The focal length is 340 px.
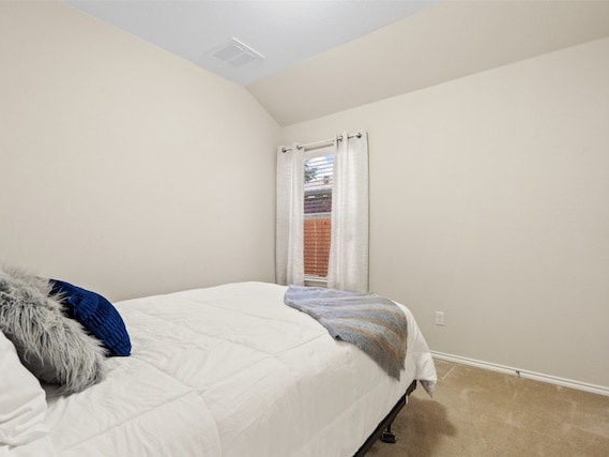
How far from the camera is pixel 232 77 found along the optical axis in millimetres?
3639

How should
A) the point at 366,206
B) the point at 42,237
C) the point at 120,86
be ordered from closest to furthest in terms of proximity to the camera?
the point at 42,237
the point at 120,86
the point at 366,206

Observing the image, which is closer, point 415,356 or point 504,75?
point 415,356

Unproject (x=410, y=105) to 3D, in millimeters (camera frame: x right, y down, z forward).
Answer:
(1029, -1193, 3251)

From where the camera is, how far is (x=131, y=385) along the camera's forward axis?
3.22 feet

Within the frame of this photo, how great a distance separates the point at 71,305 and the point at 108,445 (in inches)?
23.2

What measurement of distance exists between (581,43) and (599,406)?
2.48 m

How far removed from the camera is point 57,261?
2.44 meters

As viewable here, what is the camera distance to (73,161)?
2540 mm

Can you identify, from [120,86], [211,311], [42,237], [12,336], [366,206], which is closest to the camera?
[12,336]

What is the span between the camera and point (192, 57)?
3225 mm

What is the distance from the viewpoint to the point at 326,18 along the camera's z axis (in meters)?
2.64

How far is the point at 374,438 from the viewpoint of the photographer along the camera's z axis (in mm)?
1493

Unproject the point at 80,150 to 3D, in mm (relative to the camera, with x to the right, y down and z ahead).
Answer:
(-1687, -591, 2580)

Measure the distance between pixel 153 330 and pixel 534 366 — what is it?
270 centimetres

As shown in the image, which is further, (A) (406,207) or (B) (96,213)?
(A) (406,207)

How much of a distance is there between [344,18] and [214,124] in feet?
5.38

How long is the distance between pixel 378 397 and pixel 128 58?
3.16 m

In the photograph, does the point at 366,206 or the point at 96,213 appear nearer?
the point at 96,213

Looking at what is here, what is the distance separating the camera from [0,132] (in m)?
2.22

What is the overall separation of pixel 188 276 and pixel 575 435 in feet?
9.99

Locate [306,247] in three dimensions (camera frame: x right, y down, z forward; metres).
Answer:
(0.03, 0.23, 4.11)

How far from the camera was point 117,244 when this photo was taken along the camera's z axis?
2.77 meters
